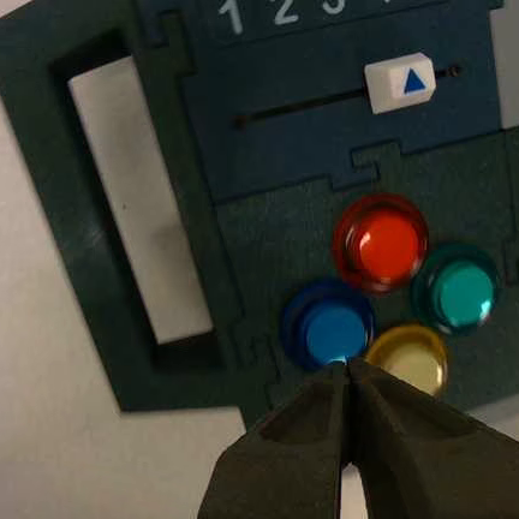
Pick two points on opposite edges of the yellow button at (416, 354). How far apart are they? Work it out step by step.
Physical span: about 2.7 cm
Edge pixels: (379, 335), (447, 371)
Apparent span = sqrt((447 - 379)^2 + (371 - 335)^2) = 77 px
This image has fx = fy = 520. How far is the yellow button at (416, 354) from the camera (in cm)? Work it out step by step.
Depth = focal length * physical span / apparent span = 520 * 2.7 / 77 = 18.2 cm
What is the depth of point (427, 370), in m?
0.180
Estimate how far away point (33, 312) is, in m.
0.236
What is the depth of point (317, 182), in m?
0.162
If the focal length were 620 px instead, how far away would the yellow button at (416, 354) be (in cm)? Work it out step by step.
Depth = focal length * physical span / apparent span = 620 * 2.7 / 77 = 21.7 cm
